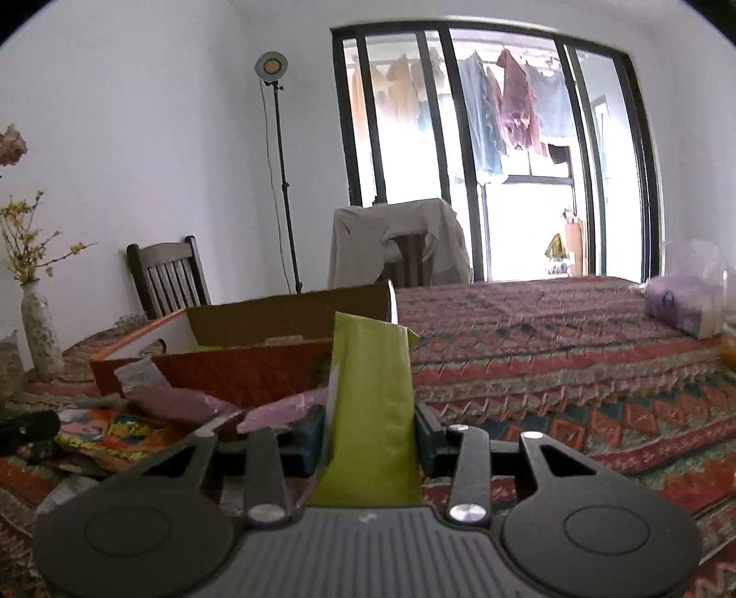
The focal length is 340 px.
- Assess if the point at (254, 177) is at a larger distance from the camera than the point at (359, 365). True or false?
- true
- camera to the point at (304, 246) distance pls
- 200 centimeters
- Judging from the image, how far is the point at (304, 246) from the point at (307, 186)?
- 38 centimeters
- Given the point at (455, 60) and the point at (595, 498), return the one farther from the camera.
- the point at (455, 60)
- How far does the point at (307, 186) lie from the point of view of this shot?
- 192 centimeters
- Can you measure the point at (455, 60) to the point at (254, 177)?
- 154 centimeters
